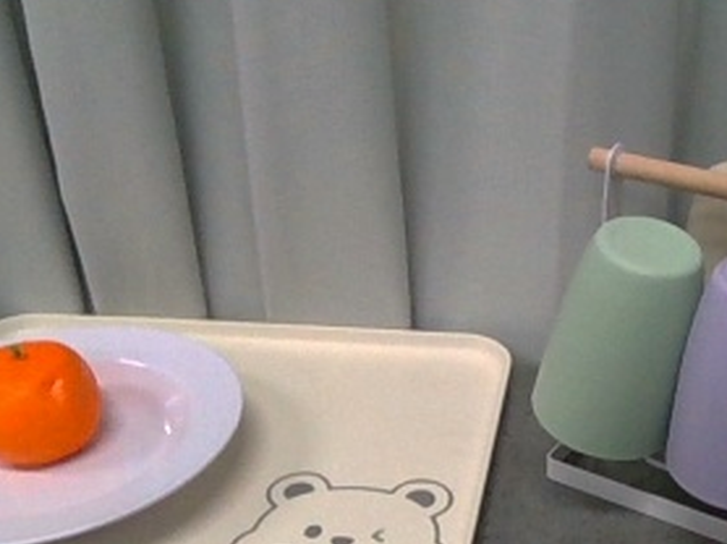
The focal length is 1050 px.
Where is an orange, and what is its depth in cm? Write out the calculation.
Pixel: (32, 404)
Edge pixels: (30, 341), (30, 466)
Apparent size = 466 − 341 = 125 px
True size ≈ 7.2 cm
Depth = focal length × true size ÷ apparent size = 1050 × 7.2 ÷ 125 = 60.5 cm
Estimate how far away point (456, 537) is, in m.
0.552
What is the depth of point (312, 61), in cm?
60.9
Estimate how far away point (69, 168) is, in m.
0.667
